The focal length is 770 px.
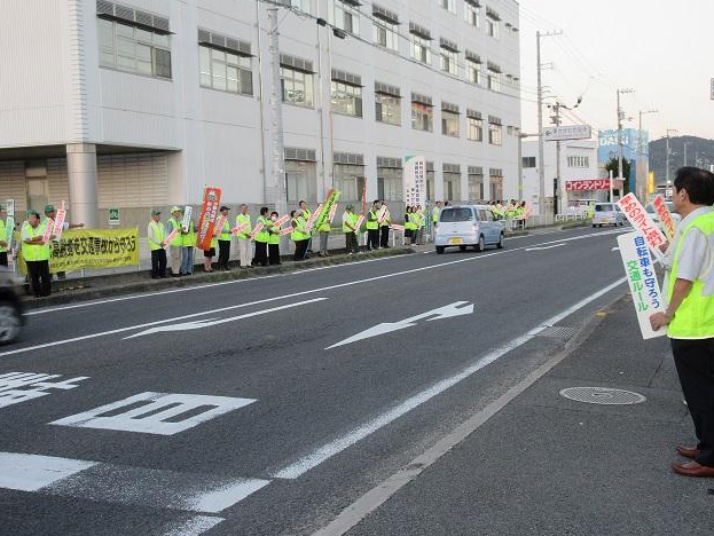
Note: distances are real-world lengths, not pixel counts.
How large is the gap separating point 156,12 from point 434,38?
27930mm

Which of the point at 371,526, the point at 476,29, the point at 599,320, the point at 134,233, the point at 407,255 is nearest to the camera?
the point at 371,526

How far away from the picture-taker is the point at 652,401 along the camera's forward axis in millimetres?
6495

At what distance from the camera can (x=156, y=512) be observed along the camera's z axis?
4315 millimetres

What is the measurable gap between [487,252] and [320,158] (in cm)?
1327

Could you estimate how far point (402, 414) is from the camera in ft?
21.0

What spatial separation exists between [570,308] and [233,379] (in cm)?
682

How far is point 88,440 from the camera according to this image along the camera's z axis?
5.70 m

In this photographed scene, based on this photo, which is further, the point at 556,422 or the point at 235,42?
the point at 235,42

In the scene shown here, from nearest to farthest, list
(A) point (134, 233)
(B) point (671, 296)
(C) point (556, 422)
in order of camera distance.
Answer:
(B) point (671, 296)
(C) point (556, 422)
(A) point (134, 233)

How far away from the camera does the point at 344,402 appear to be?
678 cm

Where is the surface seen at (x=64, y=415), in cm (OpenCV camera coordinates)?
(-243, 122, 639)

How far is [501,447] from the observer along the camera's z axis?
526 centimetres

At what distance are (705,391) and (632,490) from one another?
750 millimetres

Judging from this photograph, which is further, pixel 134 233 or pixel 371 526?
pixel 134 233

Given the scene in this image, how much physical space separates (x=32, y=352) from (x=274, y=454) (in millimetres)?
5373

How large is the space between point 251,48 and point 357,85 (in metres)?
9.92

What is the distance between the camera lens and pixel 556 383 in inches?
279

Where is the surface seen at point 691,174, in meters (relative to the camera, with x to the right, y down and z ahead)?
(2.05, -0.57, 4.71)

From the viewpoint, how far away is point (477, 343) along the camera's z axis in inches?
380

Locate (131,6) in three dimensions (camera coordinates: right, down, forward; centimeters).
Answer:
(-785, -911, 2677)

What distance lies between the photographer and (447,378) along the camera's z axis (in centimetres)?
768

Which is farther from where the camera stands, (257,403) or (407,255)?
(407,255)
